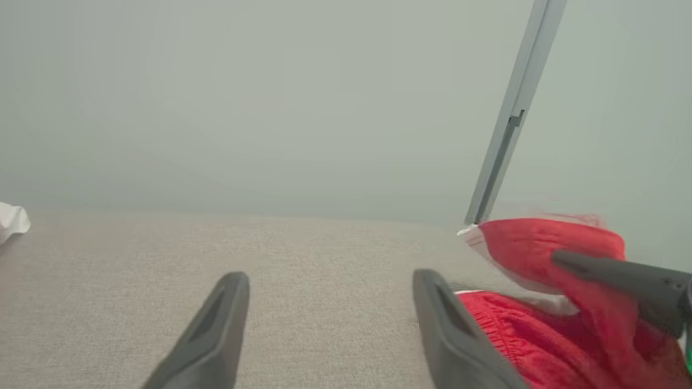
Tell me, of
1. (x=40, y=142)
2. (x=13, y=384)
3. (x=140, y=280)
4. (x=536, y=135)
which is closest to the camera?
(x=13, y=384)

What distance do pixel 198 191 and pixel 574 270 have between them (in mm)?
678

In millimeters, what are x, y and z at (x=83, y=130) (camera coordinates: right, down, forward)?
(-436, -107, 693)

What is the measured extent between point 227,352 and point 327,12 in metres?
0.730

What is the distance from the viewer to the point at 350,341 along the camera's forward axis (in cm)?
30.1

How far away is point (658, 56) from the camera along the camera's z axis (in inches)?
35.74

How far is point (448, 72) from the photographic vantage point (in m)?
0.820

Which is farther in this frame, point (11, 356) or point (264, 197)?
point (264, 197)

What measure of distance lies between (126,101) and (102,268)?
1.464ft

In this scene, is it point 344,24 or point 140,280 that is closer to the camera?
point 140,280

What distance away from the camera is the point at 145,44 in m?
0.677

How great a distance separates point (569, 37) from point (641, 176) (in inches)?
16.65

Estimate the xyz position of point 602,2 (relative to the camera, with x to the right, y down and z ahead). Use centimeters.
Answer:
(48.6, -36.3, 83.8)

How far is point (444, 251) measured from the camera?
483mm

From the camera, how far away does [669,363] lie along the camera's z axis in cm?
21.8

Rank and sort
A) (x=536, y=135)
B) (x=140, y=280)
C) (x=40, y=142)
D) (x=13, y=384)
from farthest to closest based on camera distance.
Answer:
(x=536, y=135) > (x=40, y=142) > (x=140, y=280) > (x=13, y=384)

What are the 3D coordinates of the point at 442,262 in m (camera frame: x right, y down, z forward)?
(0.105, 0.075, 0.452)

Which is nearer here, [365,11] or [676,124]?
[365,11]

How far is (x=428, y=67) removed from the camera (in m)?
0.807

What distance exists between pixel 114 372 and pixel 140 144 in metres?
0.566

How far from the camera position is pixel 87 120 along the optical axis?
69.0cm

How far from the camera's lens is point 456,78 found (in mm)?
828

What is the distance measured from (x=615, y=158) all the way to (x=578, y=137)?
127 mm
